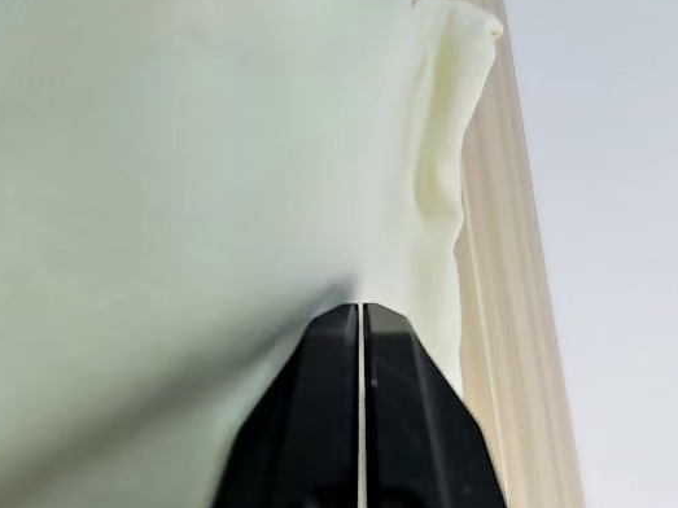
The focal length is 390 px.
Q1. Given the point at (0, 441) and the point at (486, 64), return the one closer to the camera.
A1. The point at (0, 441).

Q2. Straight-line distance, the point at (1, 434) to the point at (459, 412), in centimeters? Round it.
A2. 9 cm.

Q3. How far off is the point at (459, 412) from whoever took this picture, in centimeters? Round it.
A3. 6 cm.

Q4. Find the depth of the point at (394, 364). Use centimeters. Round it.
A4. 6 cm.

Q5. Work out how far the point at (482, 454) is from the camera's viewpoint. Use centimeters. Round it.
A5. 6 cm.

